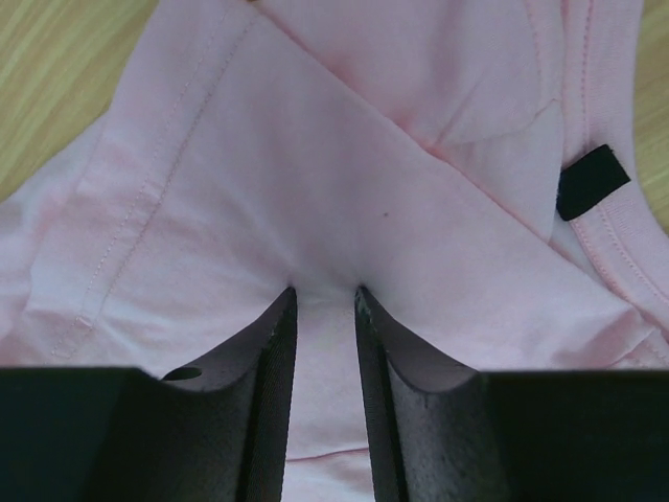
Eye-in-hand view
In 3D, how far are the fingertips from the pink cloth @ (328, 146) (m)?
0.057 m
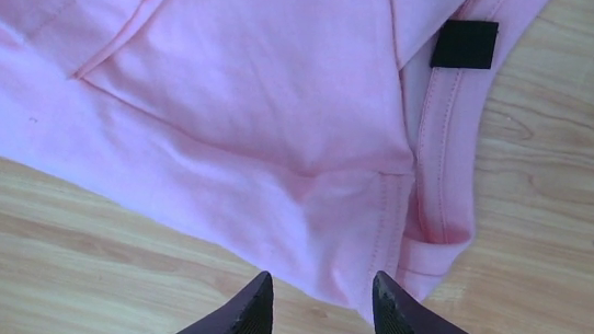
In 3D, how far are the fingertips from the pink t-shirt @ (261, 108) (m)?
0.076 m
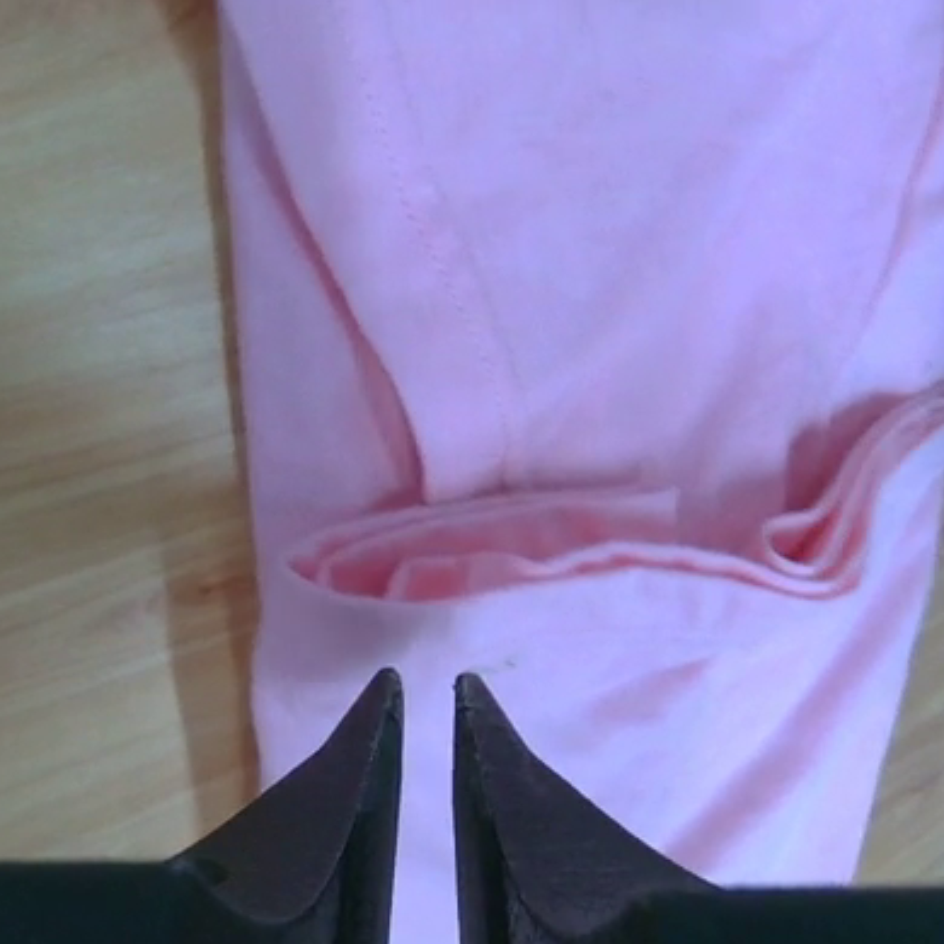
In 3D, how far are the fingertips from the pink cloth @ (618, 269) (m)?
0.090 m
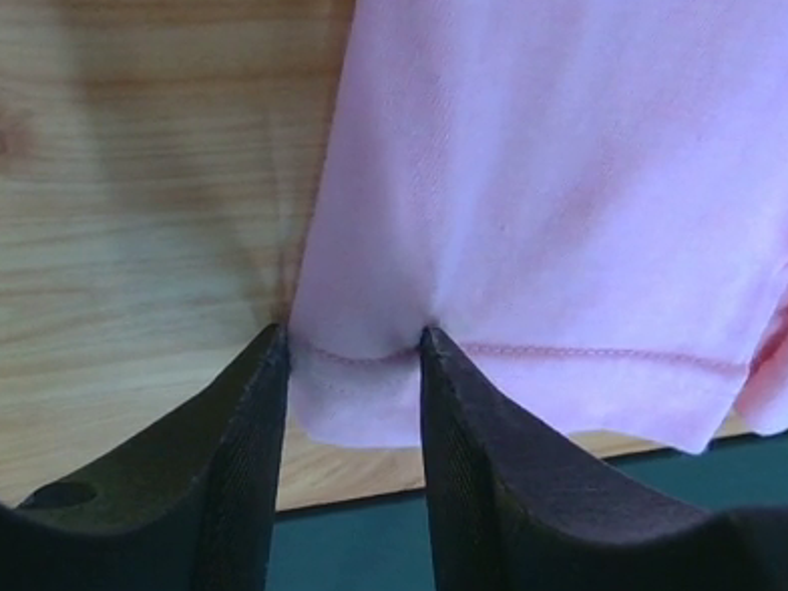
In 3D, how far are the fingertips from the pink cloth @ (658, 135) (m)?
0.066 m
